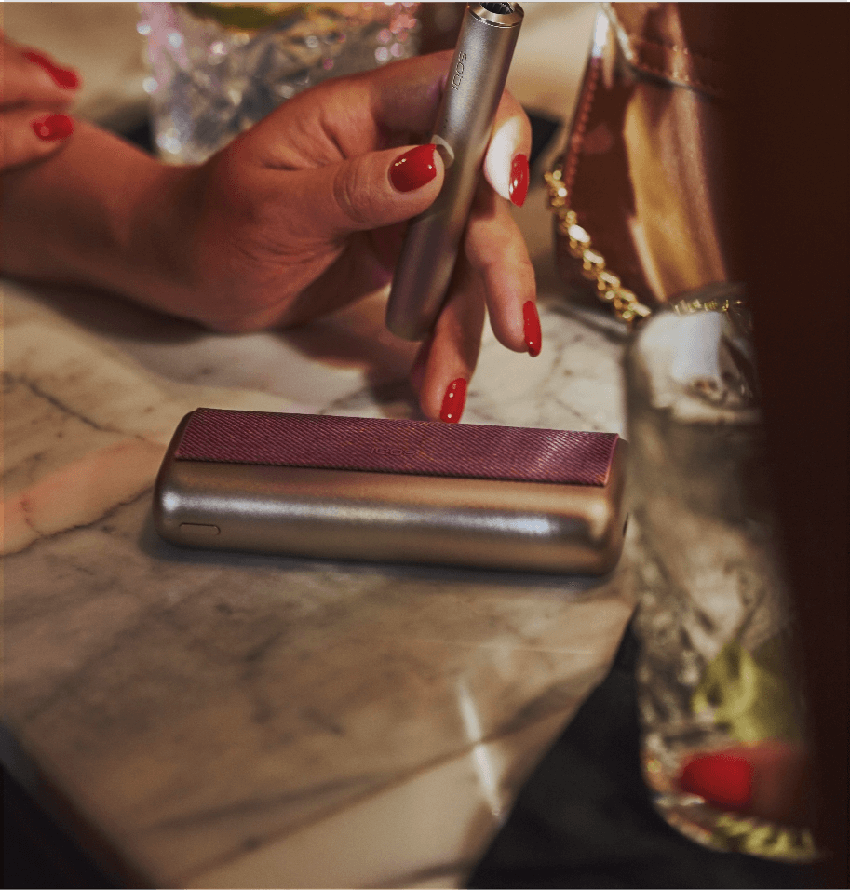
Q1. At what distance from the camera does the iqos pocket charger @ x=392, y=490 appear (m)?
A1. The iqos pocket charger @ x=392, y=490 sits about 0.348 m away.

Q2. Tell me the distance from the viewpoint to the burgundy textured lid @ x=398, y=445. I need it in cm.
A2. About 35.9 cm from the camera.

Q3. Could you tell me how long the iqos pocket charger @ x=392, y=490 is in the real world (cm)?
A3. close to 11.4 cm

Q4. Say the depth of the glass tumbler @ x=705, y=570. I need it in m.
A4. Roughly 0.321 m.

